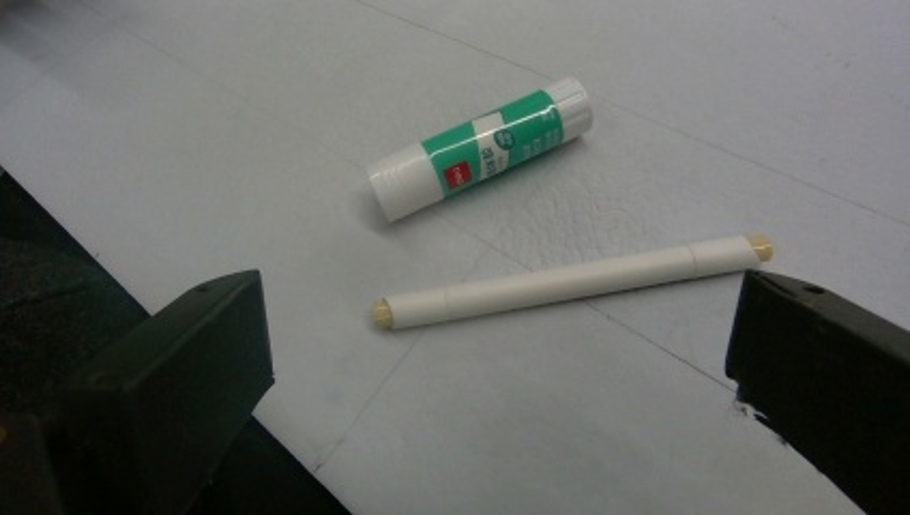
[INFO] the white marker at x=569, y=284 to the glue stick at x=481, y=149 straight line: 65 millimetres.
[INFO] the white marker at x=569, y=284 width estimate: 13 millimetres.
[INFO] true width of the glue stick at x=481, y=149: 24 millimetres.
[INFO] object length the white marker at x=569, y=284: 149 millimetres.
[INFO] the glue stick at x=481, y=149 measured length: 96 millimetres.
